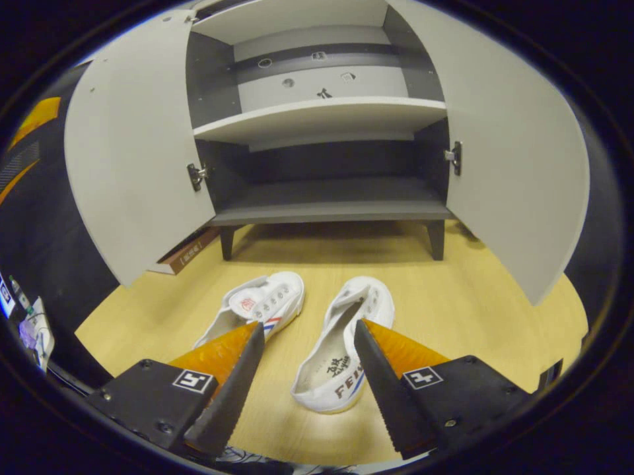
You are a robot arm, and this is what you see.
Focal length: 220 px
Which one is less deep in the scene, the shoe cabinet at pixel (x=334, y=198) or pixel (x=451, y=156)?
pixel (x=451, y=156)
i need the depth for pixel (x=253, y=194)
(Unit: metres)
0.485m
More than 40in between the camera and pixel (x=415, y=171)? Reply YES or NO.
NO
